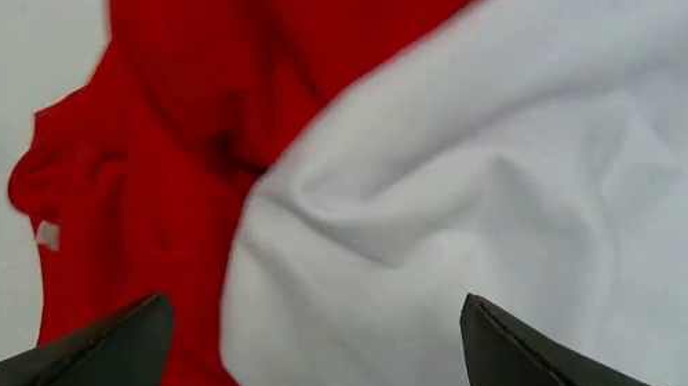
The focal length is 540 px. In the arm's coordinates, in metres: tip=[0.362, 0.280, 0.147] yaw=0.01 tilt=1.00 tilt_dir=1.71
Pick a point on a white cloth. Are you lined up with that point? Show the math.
White cloth: at (639, 18)
Where the gripper would land if lowered straight down: (357, 306)
Error right in the picture: about 0.126 m
Error up in the picture: about 0.135 m
Picture right, in the arm's axes = (cos(yaw), sin(yaw)) = (cos(0.01), sin(0.01)) = (1.000, 0.010)
Picture up, in the arm's axes = (-sin(yaw), cos(yaw)) = (-0.010, 1.000)
Move = error right * picture right + error up * picture up = 0.126 * (1.000, 0.010) + 0.135 * (-0.010, 1.000) = (0.125, 0.136) m
New position = tip + move = (0.362, 0.280) + (0.125, 0.136) = (0.487, 0.416) m
Length of the move = sqrt(0.125^2 + 0.136^2) = 0.185 m
Lined up (within 0.02 m)? 0.185 >= 0.02, so no
